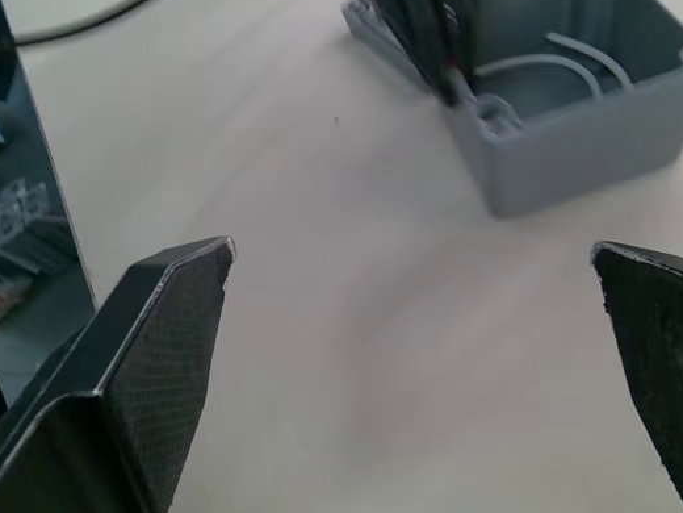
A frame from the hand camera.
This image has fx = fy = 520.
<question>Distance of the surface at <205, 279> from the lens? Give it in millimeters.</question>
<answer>91 mm</answer>
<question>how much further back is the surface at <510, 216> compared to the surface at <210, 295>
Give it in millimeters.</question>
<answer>95 mm</answer>
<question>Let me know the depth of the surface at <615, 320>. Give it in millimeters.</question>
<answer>93 mm</answer>
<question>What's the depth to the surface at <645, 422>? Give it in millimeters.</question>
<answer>81 mm</answer>
